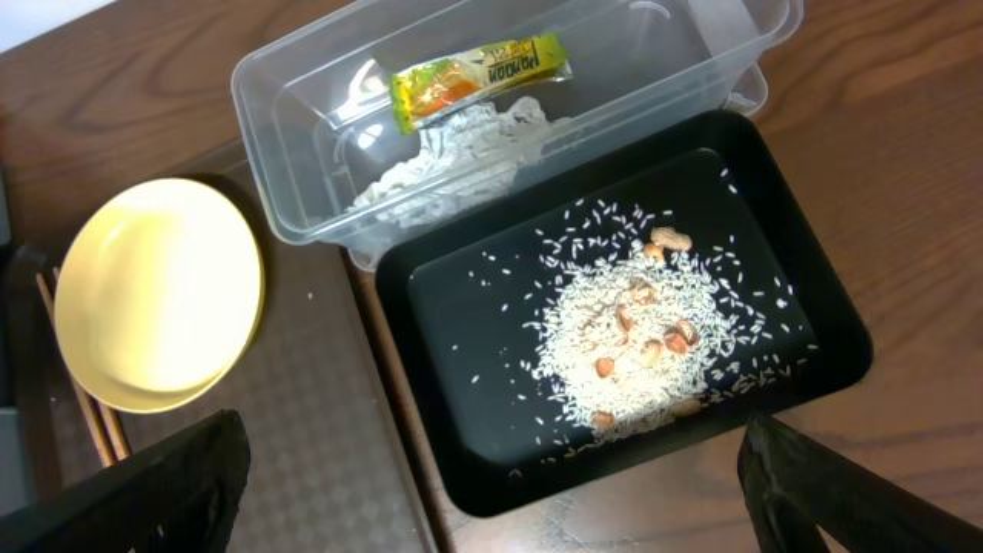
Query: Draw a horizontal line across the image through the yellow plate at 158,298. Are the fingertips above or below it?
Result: below
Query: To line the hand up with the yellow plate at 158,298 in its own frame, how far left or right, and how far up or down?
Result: 27.5 cm left, then 11.8 cm down
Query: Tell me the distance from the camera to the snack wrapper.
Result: 36.6 cm
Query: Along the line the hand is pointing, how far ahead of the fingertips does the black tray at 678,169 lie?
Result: 28.7 cm
